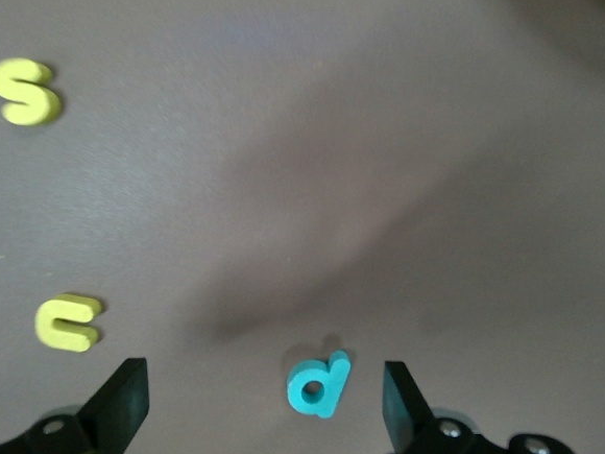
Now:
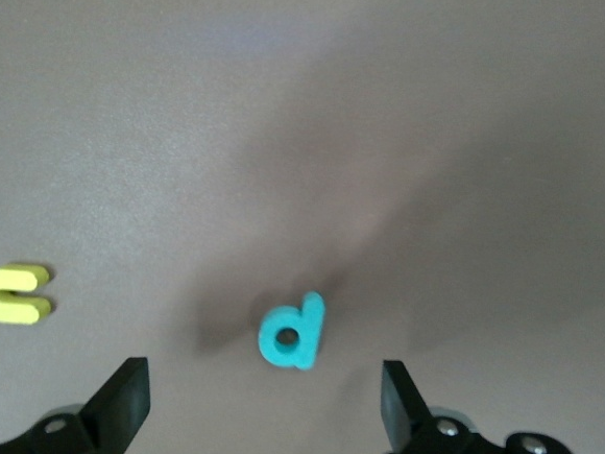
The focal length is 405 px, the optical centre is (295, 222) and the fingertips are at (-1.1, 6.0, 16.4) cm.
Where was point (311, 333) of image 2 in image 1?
[336, 387]
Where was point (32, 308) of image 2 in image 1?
[83, 337]
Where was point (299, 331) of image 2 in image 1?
[325, 384]
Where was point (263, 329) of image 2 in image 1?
[293, 380]
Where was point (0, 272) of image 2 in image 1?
[57, 303]
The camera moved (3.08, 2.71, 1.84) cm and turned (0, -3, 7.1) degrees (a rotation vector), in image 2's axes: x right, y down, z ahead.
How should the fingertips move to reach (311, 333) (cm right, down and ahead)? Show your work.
Match in image 1: (336, 387)
Lens distortion: small
Corrected for the turn = (336, 387) rotated by (0, 3, -7.1) degrees = (378, 381)
Disparity in x = 378 - 311 = 67 px
Pixels from centre = 378 - 295 = 83 px
Depth = (focal length · move right - pixels from centre · move ahead) / disparity = (405 · 3.08 - 83 · 1.84) / 67 = (1247.4 - 152.72) / 67 = 1094.68 / 67 = 16.3 cm
Right of the camera = (x - centre x) · depth / focal length = (311 - 295) · 16.3 / 405 = 0.6 cm
Down from the camera = (y - centre y) · depth / focal length = (333 - 222) · 16.3 / 405 = 4.5 cm
Offset = (right, down, depth) - fingertips = (0.6, 4.5, 16.3) - (-1.1, 6.0, 16.4) = (1.7, -1.5, -0.1) cm
Is that point where the fingertips would close? maybe
